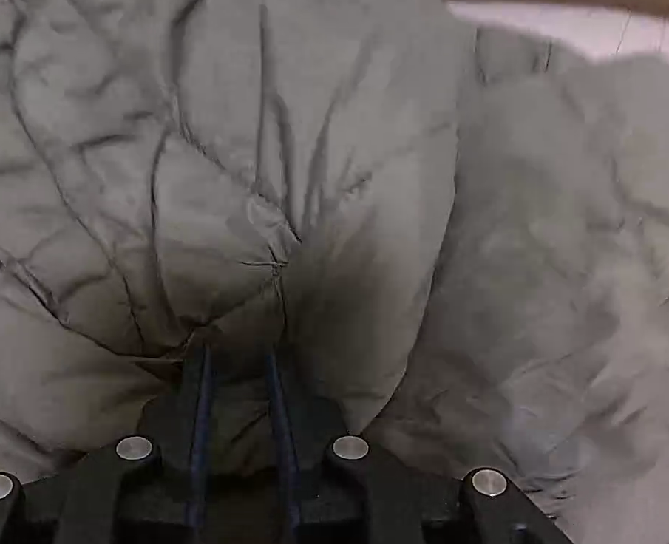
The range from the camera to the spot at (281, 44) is 5.4 inches.
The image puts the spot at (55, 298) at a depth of 4.5 inches.
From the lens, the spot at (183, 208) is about 4.9 inches away.
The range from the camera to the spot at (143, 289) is 4.7 inches.
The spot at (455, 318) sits 5.0 inches from the camera.
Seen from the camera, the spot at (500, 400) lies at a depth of 4.5 inches.
